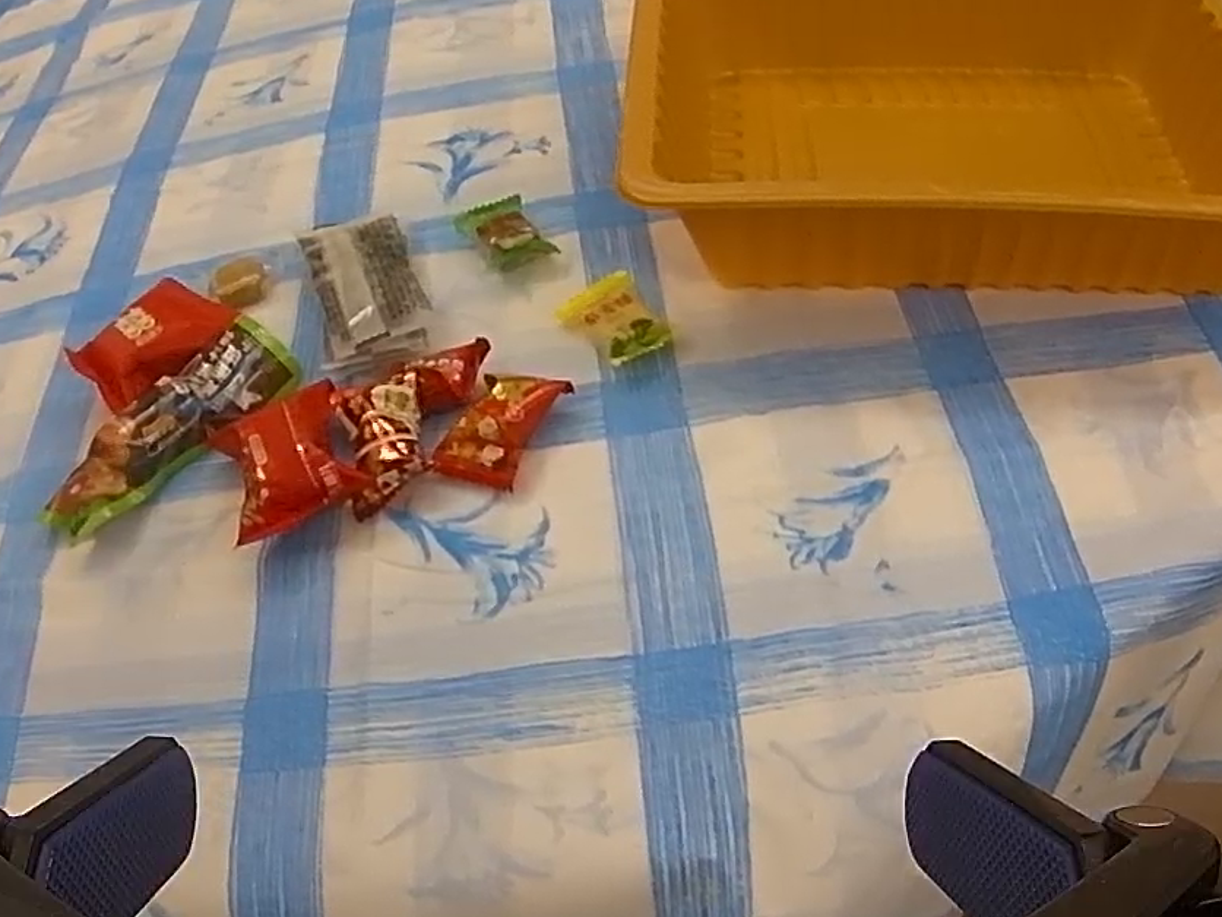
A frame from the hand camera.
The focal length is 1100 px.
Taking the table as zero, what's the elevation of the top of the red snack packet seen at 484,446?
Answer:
approximately 1.9 cm
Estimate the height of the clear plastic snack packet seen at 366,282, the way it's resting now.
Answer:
approximately 2.3 cm
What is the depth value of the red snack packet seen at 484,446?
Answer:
approximately 37.2 cm
